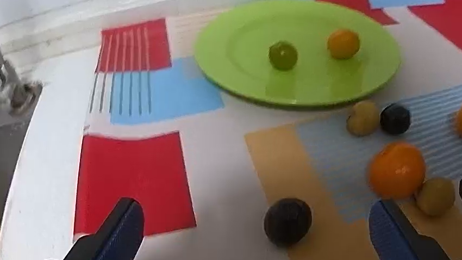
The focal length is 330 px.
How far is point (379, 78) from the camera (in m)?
0.294
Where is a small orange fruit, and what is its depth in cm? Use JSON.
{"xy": [397, 169], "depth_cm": 19.4}
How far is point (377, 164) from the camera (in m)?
0.204
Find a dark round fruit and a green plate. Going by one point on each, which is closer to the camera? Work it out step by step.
Dark round fruit: pixel (288, 216), depth: about 18.3 cm
Green plate: pixel (231, 49), depth: about 35.5 cm
Compare the depths: 18.3 < 35.5
Closer to the camera: dark round fruit
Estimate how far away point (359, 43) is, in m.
0.331
